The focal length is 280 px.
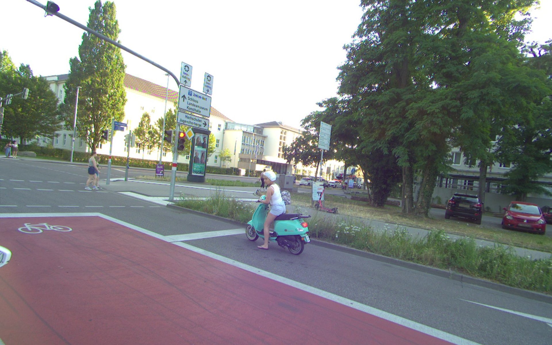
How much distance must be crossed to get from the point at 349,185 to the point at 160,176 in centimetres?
2060

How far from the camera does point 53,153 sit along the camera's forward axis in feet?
120

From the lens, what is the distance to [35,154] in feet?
110

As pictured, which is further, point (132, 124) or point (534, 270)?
point (132, 124)

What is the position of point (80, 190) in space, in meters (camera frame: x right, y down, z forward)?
(-8.58, 0.44, 12.39)

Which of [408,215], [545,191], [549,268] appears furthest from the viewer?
[545,191]

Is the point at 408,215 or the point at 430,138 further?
the point at 408,215

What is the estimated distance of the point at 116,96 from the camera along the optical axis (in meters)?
38.0

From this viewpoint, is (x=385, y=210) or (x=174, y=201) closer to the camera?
(x=174, y=201)

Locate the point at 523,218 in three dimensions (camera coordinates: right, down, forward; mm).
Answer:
(13039, 1944, 15052)

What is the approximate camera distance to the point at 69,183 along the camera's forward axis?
47.5 feet

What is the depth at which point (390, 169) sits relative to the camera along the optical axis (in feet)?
64.7

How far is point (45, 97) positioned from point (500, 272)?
4852cm

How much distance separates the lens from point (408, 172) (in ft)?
52.8

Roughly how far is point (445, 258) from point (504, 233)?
30.1ft

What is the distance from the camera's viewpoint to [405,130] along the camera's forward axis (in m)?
13.4

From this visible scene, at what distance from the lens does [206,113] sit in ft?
44.4

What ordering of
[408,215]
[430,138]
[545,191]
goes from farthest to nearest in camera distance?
[545,191]
[408,215]
[430,138]

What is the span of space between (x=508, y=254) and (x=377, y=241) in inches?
110

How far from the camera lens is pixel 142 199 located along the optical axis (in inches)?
477

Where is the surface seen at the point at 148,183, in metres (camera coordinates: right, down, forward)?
(-9.09, 0.20, 19.96)

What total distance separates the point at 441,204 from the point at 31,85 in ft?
170

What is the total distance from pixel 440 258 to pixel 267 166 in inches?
2431
